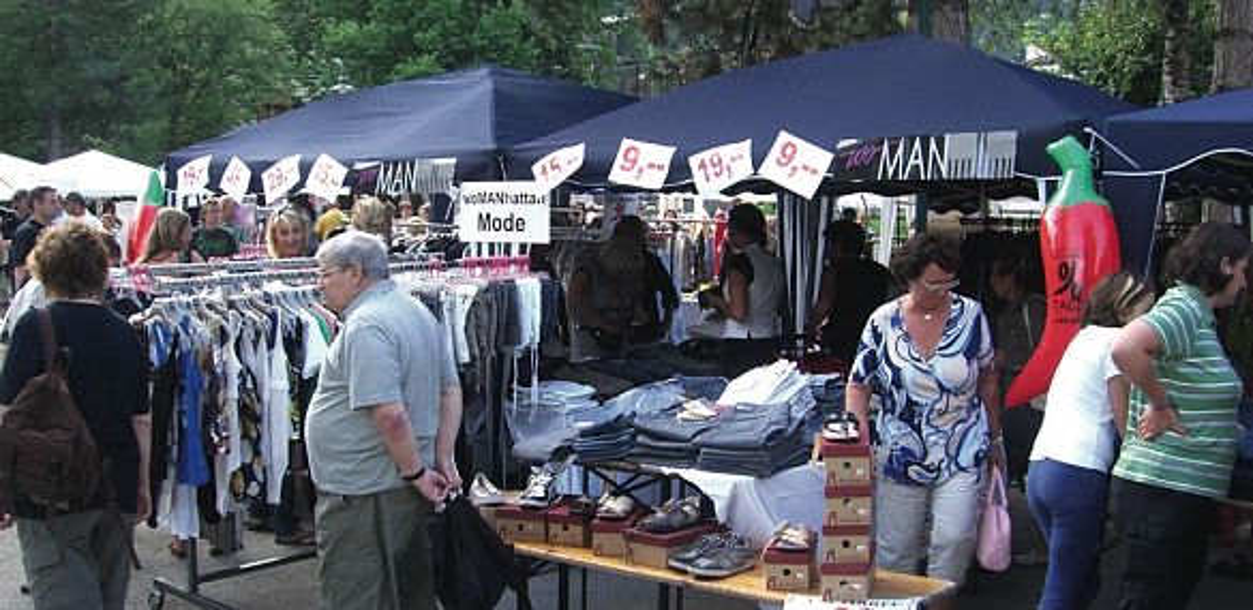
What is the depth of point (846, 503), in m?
3.834
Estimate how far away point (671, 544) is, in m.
4.219
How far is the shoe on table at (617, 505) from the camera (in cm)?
441.8
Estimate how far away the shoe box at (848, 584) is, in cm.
381.1
